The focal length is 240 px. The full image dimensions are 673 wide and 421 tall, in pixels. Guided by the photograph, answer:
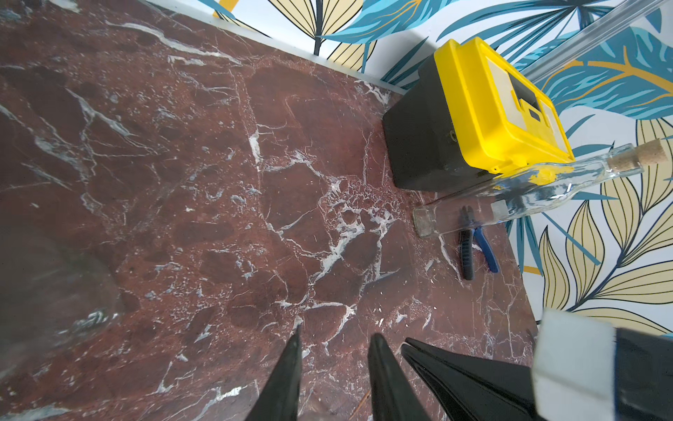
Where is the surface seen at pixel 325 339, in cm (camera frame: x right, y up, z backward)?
(-1.3, -14.4, -27.9)

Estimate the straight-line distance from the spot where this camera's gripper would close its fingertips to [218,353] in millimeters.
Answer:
182

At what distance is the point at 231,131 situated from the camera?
0.284 meters

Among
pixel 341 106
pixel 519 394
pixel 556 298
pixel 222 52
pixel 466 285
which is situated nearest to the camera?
pixel 519 394

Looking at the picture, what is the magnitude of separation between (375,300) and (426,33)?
0.459m

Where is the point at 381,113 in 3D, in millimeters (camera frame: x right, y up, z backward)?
(89, 176, -462)

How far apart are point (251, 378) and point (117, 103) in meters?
0.282

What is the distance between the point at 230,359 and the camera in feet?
0.734

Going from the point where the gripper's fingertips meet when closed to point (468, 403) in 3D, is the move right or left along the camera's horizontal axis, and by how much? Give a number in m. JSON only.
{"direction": "right", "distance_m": 0.080}

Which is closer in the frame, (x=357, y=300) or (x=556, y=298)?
(x=357, y=300)

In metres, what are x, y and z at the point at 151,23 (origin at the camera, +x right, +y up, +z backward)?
(-0.209, 0.198, -0.267)

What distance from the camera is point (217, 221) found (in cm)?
25.0

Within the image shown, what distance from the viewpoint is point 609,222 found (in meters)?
0.510

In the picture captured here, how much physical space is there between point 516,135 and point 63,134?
472 millimetres

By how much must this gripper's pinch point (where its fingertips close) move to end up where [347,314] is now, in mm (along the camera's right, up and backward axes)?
(15, -76, -209)

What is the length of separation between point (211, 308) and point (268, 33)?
383 mm

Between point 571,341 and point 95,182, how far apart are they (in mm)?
326

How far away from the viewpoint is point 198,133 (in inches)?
10.36

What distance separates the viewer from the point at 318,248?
1.007 ft

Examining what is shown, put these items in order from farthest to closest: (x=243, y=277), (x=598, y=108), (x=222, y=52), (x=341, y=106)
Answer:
(x=598, y=108)
(x=341, y=106)
(x=222, y=52)
(x=243, y=277)

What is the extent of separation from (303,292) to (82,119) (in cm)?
26.2

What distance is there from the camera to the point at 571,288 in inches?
22.19

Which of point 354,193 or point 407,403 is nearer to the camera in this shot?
point 407,403

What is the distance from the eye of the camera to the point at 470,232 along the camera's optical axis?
1.606 ft

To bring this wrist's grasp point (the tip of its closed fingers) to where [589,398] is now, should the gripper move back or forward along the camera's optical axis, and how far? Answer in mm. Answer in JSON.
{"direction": "back", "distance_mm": 20}

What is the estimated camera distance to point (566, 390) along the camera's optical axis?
0.080 m

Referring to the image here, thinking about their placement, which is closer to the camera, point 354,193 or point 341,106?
point 354,193
